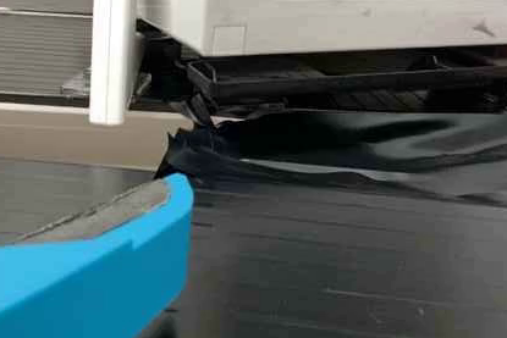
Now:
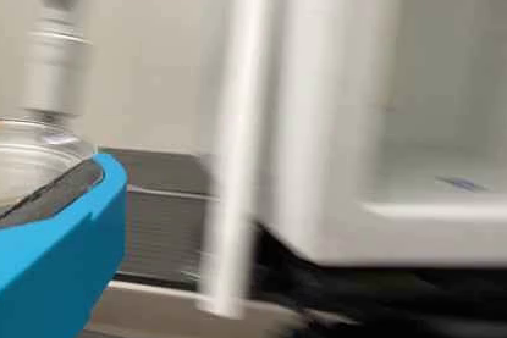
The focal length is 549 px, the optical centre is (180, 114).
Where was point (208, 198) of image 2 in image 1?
[88, 17]
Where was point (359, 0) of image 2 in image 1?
out of view
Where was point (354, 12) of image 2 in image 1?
out of view
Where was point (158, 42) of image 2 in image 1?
out of view
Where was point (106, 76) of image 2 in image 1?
out of view
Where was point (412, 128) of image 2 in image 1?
out of view
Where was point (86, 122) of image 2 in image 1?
out of view
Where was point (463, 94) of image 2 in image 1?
out of view
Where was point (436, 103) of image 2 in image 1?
out of view
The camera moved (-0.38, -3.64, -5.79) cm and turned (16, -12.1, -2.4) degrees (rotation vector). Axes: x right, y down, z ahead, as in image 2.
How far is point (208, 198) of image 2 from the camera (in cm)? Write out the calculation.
Match in image 1: (88, 17)
Lens distortion: small
Without the rotation = (88, 17) rotated by (-16, 12.1, 2.4) degrees = (207, 171)
Parallax in y = 171 - 198 = -27 px
Pixels from centre = 171 - 114 = 57 px
Depth = (focal length * move down - pixels from centre * move ahead) / parallax = (549 * (-3.64) - 57 * (-5.79)) / (-27) = (-1998.36 - (-330.03)) / (-27) = -1668.33 / (-27) = 61.8 cm
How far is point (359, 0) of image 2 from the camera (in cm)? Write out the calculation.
Match in image 1: out of view, so can't triangulate
Depth: about 31.7 cm
